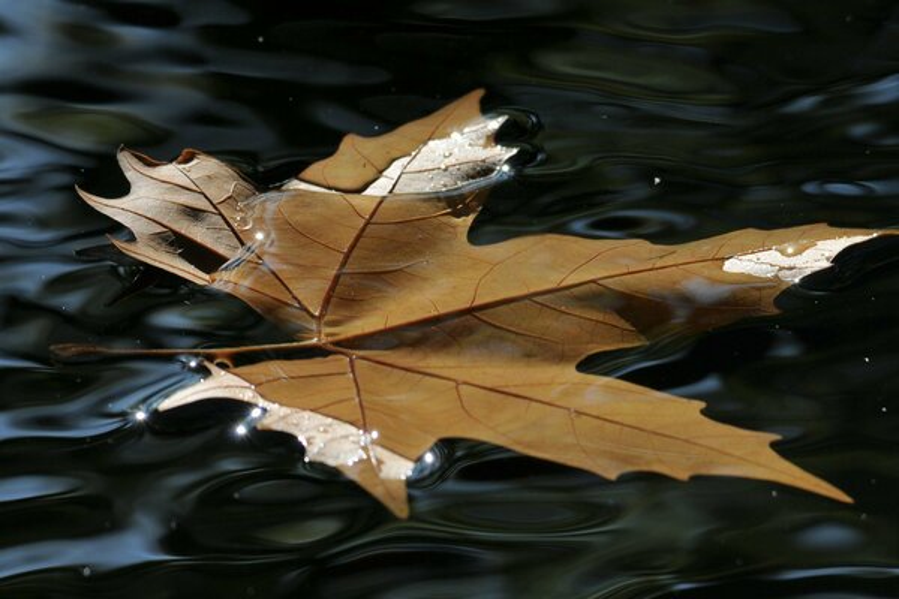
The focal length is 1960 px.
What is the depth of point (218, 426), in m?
0.39
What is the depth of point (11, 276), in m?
0.45
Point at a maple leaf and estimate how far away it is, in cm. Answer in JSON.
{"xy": [457, 307], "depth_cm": 40.6}
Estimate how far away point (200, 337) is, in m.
0.42
